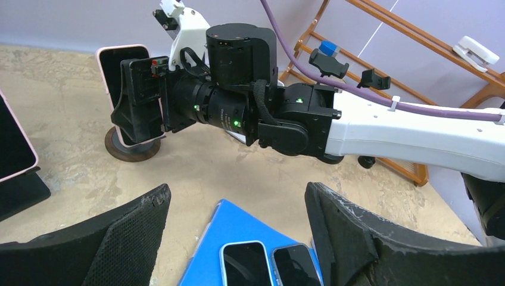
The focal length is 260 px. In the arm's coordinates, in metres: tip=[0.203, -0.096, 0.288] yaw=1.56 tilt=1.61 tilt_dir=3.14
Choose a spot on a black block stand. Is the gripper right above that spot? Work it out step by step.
Black block stand: at (23, 190)
Going straight down, the gripper lands: below the picture
Gap right in the picture ≈ -0.234 m
Gap up in the picture ≈ 0.116 m
Picture right, in the arm's axes = (cos(yaw), sin(yaw)) = (cos(1.56), sin(1.56)) = (0.011, 1.000)
Picture up, in the arm's axes = (-sin(yaw), cos(yaw)) = (-1.000, 0.011)
Move = gap right × picture right + gap up × picture up = -0.234 × (0.011, 1.000) + 0.116 × (-1.000, 0.011) = (-0.119, -0.233) m
Goal = tip + move = (0.203, -0.096) + (-0.119, -0.233) = (0.084, -0.329) m
Distance to move = √((-0.119)² + (-0.233)²) = 0.262 m
Lined up (within 0.02 m)? 0.262 ≥ 0.02, so no
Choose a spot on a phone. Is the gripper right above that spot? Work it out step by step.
Phone: at (246, 270)
Going straight down, the gripper lands: below the picture
Gap right in the picture ≈ 0.090 m
Gap up in the picture ≈ 0.045 m
Picture right, in the arm's axes = (cos(yaw), sin(yaw)) = (cos(1.56), sin(1.56)) = (0.011, 1.000)
Picture up, in the arm's axes = (-sin(yaw), cos(yaw)) = (-1.000, 0.011)
Move = gap right × picture right + gap up × picture up = 0.090 × (0.011, 1.000) + 0.045 × (-1.000, 0.011) = (-0.044, 0.090) m
Goal = tip + move = (0.203, -0.096) + (-0.044, 0.090) = (0.159, -0.006) m
Distance to move = √((-0.044)² + 0.090²) = 0.100 m
Lined up (within 0.02 m)? 0.100 ≥ 0.02, so no
